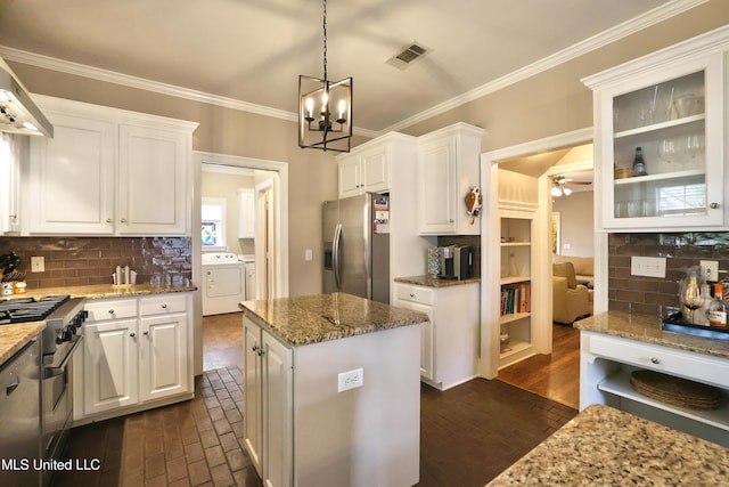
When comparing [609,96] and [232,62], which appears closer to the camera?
[609,96]

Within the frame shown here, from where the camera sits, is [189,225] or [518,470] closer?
[518,470]

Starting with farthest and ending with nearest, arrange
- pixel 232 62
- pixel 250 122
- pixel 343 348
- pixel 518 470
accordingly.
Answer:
pixel 250 122 > pixel 232 62 > pixel 343 348 > pixel 518 470

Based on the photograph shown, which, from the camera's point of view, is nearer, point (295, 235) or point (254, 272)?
point (295, 235)

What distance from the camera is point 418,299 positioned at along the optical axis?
3.07m

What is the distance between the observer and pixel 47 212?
94.8 inches

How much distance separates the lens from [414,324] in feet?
5.64

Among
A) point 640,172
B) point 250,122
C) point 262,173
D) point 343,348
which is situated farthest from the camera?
point 262,173

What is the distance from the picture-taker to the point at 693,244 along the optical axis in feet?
6.34

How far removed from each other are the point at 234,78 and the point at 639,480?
3470 millimetres

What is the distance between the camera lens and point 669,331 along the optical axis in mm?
1731

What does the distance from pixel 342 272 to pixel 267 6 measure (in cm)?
237

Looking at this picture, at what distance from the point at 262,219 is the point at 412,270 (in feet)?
9.00

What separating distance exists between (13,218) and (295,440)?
244 cm

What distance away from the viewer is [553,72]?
8.83ft

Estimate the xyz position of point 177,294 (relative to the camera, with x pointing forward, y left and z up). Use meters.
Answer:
(2.62, 1.46, -0.40)

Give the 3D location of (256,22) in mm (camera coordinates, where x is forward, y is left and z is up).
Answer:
(2240, 718, 1474)

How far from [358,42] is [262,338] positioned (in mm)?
2156

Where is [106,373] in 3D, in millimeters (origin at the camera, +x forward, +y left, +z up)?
(2383, 1831, -921)

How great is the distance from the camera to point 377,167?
3.42 meters

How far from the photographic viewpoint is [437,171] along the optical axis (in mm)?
3232

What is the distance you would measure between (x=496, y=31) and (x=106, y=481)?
3.66 meters

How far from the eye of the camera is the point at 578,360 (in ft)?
11.6
